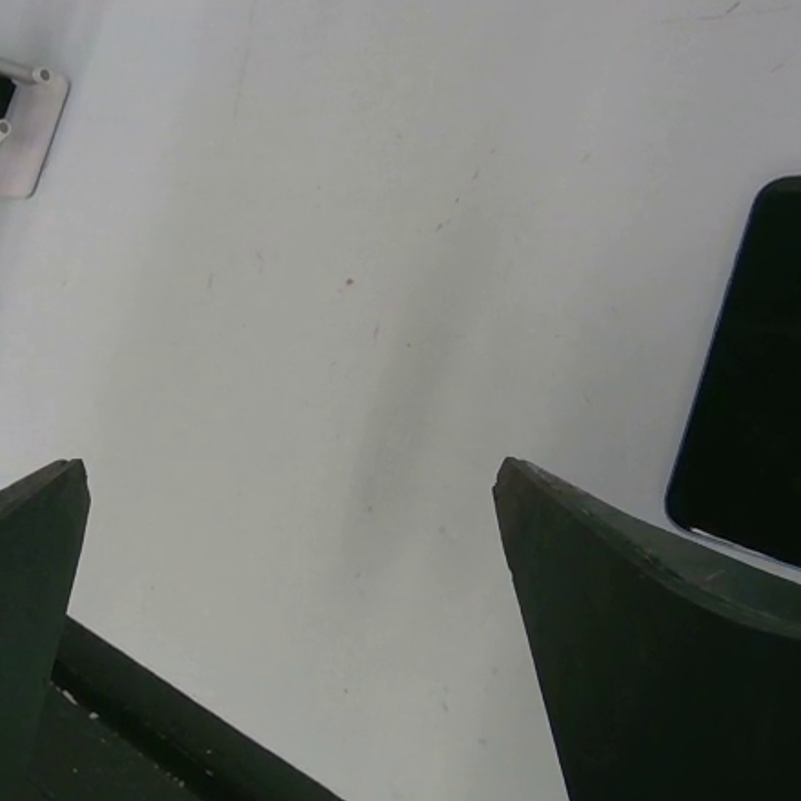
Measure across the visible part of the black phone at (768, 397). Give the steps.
True span ≈ 14.6 cm
Opposite edges: (768, 184), (768, 554)
Apparent span = 554 − 184 = 370 px
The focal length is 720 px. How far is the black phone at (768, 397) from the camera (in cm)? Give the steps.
Distance from the camera = focal length × true span / apparent span = 720 × 14.6 / 370 = 28.4 cm
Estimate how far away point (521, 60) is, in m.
0.36
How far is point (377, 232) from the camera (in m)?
0.39
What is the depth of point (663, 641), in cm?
8.2
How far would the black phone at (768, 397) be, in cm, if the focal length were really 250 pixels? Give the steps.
Distance from the camera = focal length × true span / apparent span = 250 × 14.6 / 370 = 9.9 cm
